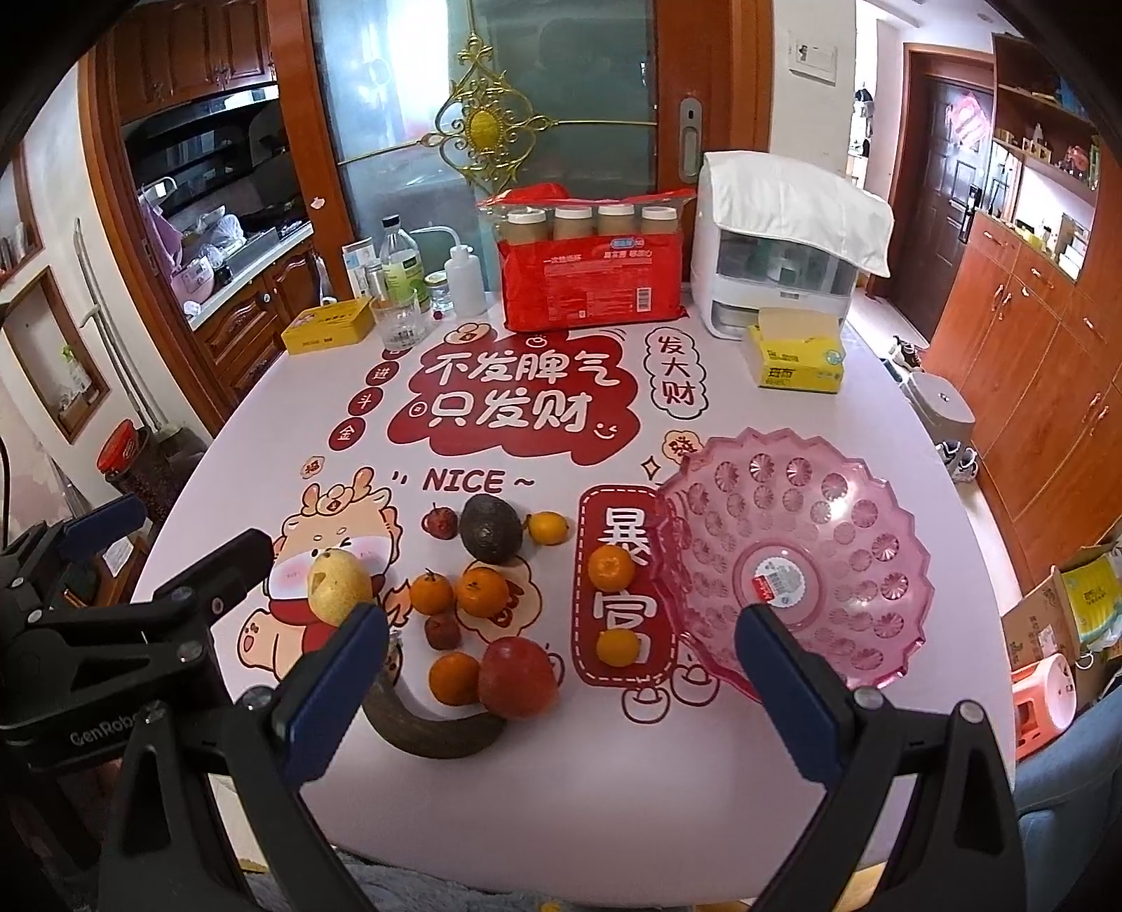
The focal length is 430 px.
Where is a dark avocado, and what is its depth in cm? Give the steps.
Pixel: (489, 524)
Edges: (460, 518), (522, 541)
Span in the image = sqrt((522 - 460)^2 + (541 - 518)^2) = 66 px
Real span ≈ 6.1 cm
Depth = focal length * real span / span in the image = 430 * 6.1 / 66 = 39.7 cm
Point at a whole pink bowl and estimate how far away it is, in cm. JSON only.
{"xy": [789, 524], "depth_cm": 39.2}
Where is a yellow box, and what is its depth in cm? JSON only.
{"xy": [348, 321], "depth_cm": 66.1}
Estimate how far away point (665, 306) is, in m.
0.64
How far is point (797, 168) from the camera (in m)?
0.41
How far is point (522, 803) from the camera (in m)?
0.26
